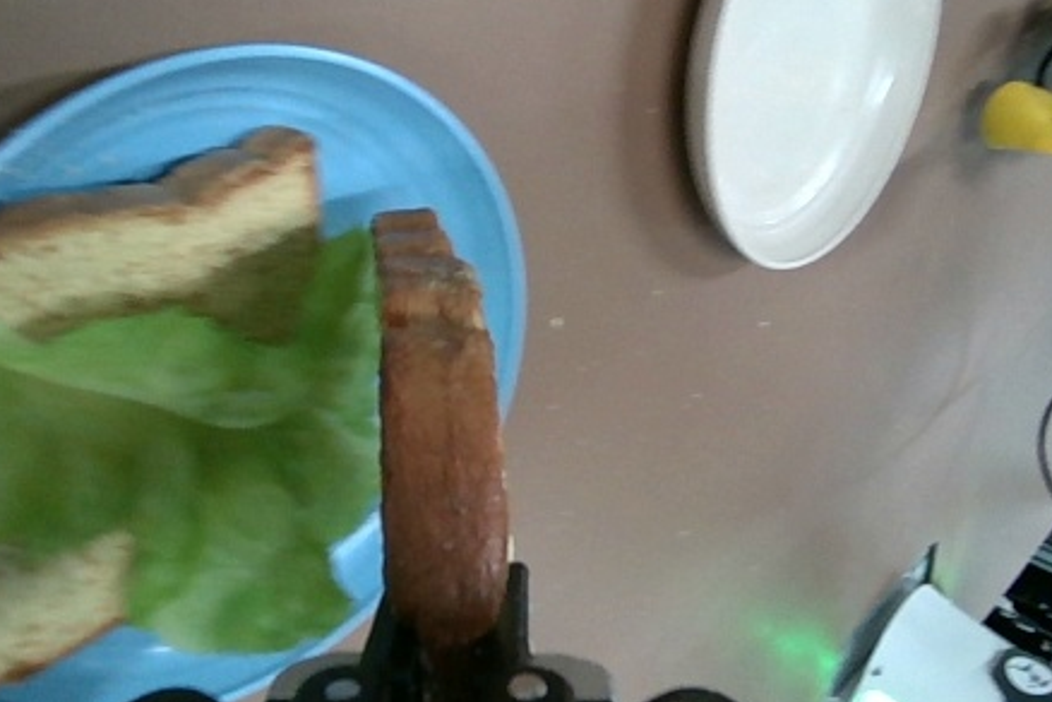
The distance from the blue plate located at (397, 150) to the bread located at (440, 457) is 17.3 cm.
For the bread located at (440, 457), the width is 1.7 cm.
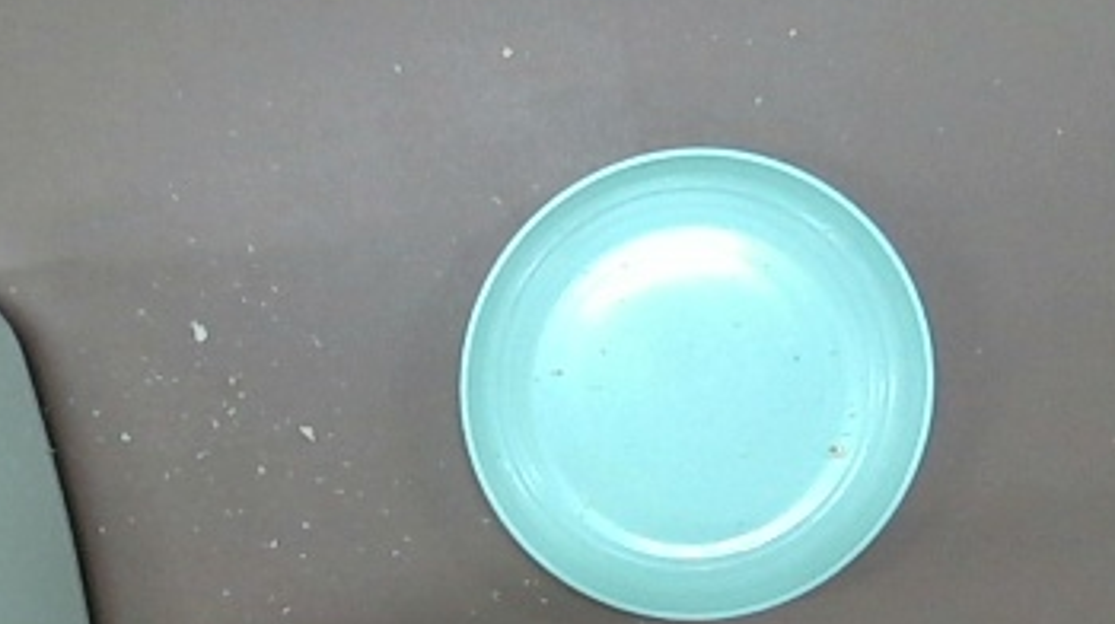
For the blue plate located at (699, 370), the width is 19.9 cm.
